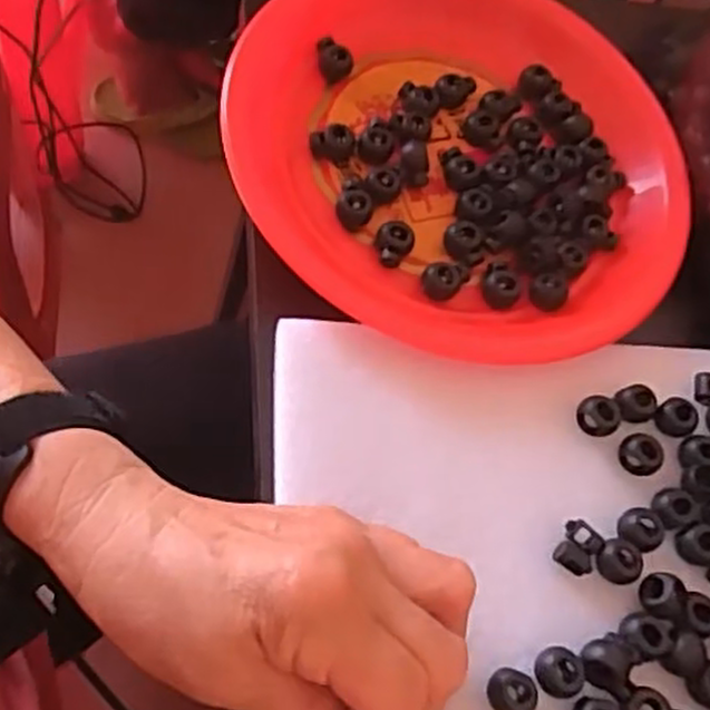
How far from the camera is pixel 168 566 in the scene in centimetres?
26.2

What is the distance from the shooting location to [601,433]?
0.38 metres

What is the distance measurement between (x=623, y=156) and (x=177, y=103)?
953 mm

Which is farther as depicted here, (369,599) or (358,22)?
(358,22)

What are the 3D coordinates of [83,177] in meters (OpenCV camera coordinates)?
(-0.377, -0.246, 1.131)

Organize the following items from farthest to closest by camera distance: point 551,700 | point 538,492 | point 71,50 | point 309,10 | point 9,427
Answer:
1. point 71,50
2. point 309,10
3. point 538,492
4. point 551,700
5. point 9,427

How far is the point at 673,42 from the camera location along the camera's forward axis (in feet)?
1.54

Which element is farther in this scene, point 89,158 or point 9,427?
point 89,158

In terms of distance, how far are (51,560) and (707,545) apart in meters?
0.26

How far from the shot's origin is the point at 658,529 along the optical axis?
0.36 meters

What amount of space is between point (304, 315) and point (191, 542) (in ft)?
0.42

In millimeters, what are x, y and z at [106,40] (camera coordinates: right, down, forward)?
(-355, -449, 1160)

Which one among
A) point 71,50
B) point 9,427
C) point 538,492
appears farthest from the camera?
point 71,50

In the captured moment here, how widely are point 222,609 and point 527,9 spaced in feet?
1.18

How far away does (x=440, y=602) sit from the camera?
0.29 m

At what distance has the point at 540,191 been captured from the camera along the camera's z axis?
0.42 meters

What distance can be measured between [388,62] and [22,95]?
0.69m

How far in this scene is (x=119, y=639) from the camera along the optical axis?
0.871 ft

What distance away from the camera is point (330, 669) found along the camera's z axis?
0.26 meters

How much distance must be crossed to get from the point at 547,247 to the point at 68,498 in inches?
9.76

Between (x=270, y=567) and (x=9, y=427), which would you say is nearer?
(x=270, y=567)

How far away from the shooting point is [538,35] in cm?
45.7

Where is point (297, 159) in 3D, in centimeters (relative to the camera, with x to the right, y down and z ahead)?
(-2.8, -9.4, 40.3)
